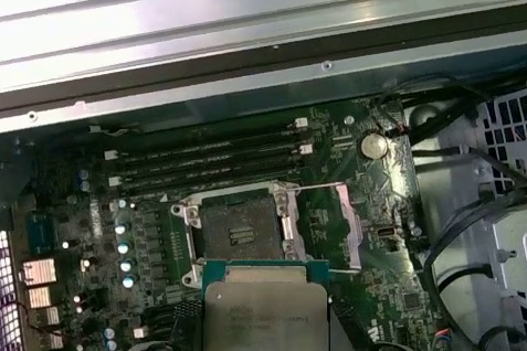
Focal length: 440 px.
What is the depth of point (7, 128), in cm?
20.1
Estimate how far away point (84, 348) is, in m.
0.333
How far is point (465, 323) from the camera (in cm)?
34.8
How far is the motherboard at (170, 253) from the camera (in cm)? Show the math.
Actual span ≈ 30.1 cm
Endpoints: (21, 269), (421, 228)
Span in the image = sqrt((421 - 21)^2 + (269 - 228)^2) = 402 px
Distance from the camera = focal length * actual span / span in the image = 440 * 30.1 / 402 = 32.9 cm
